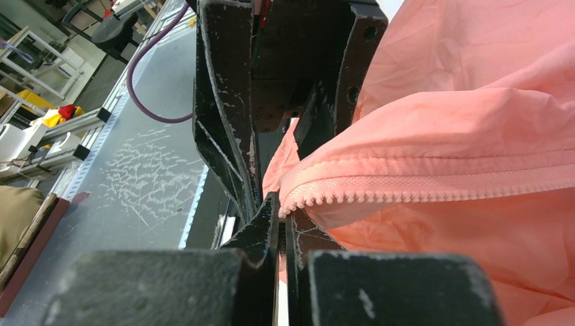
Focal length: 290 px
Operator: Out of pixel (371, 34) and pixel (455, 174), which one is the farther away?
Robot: pixel (371, 34)
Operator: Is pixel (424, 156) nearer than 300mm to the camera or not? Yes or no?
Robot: yes
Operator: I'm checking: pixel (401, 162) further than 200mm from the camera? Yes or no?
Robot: no
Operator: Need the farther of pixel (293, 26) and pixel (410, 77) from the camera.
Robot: pixel (410, 77)
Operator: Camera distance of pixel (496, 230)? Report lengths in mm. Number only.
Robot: 201
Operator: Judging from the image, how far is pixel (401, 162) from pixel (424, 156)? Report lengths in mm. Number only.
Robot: 10
